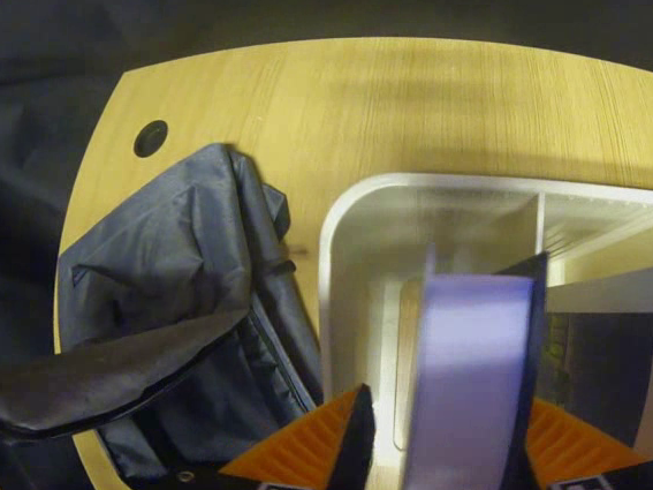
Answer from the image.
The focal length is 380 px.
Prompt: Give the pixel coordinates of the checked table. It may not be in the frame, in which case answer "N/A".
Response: N/A

Prompt: Please tell me the depth of the wooden table located at (x=418, y=98) as seen from the camera. Measure in cm. Just the number. It may not be in the frame, in which case answer "N/A".
Response: 34.7

Prompt: distance camera the spot at (x=463, y=218)
Measure in cm. Just the number.
Response: 16.6

